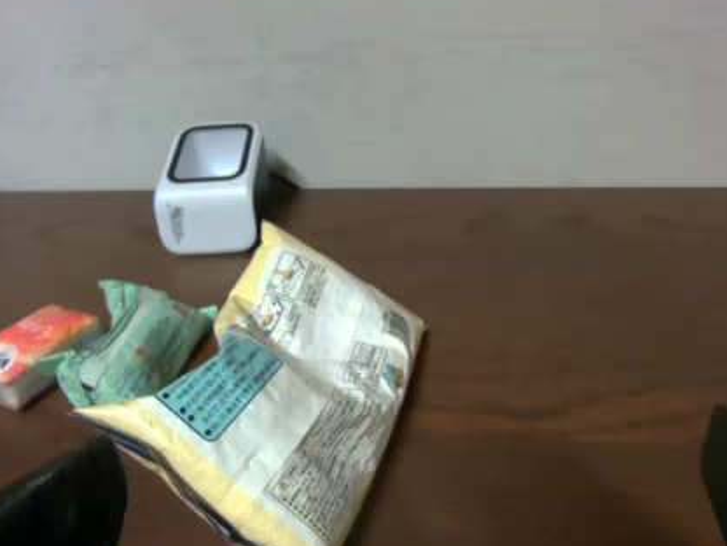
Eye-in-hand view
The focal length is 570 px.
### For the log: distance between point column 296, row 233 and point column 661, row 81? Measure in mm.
About 367 millimeters

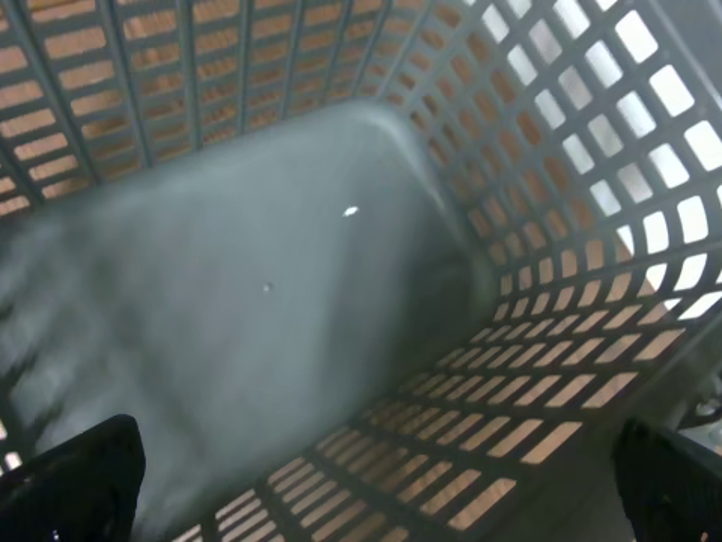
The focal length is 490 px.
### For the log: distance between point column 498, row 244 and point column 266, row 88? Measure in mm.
About 219 millimeters

